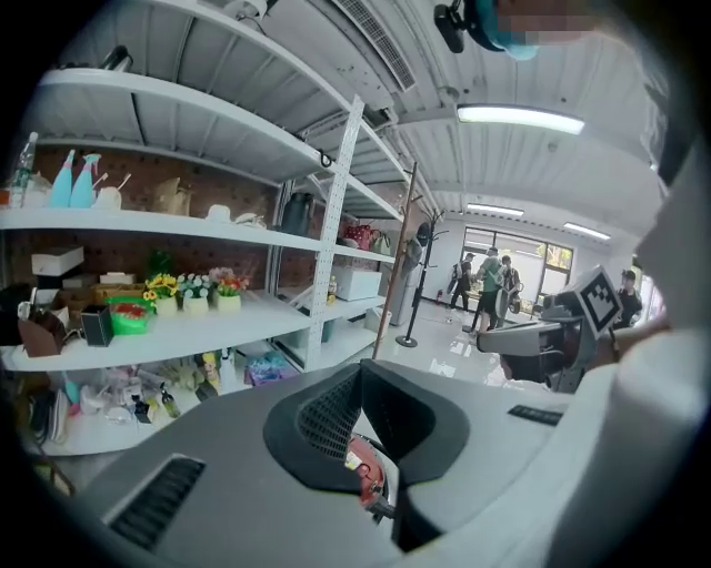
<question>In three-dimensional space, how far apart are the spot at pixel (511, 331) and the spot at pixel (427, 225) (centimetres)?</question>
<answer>It comes to 185.0 centimetres.</answer>
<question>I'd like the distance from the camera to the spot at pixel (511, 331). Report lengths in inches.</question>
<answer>It's 6.2 inches away.</answer>
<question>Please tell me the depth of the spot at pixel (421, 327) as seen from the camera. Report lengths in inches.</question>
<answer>About 105.9 inches from the camera.</answer>
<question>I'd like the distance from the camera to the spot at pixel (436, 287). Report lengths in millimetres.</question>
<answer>Roughly 4901 millimetres from the viewpoint.</answer>
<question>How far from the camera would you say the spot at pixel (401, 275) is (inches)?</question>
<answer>Roughly 44.9 inches from the viewpoint.</answer>
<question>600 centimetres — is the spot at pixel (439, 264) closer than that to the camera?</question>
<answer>Yes</answer>
